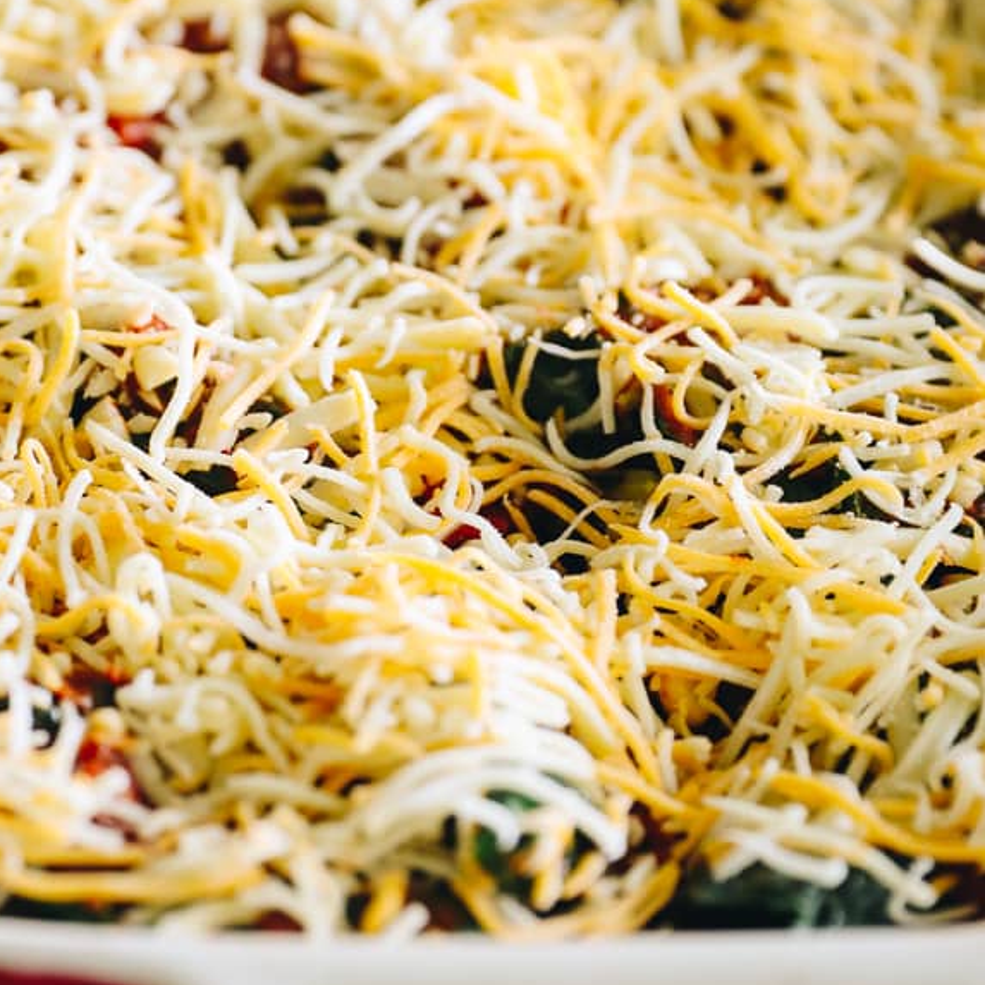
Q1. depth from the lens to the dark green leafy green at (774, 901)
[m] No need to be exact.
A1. Estimated at 0.55 metres.

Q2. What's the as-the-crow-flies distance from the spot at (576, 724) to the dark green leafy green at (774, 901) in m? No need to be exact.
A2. Close to 0.05 metres.

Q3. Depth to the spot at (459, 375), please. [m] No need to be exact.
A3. 0.64 metres.

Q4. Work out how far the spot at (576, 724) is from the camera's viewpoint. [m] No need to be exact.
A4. Depth: 0.57 metres.

